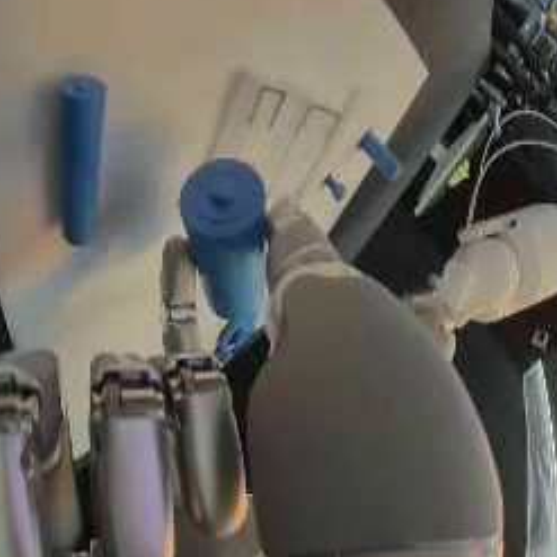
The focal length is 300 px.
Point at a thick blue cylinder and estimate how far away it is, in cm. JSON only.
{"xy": [82, 98], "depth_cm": 7.1}
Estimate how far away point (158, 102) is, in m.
0.11
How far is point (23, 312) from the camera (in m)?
0.12
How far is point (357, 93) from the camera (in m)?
0.20
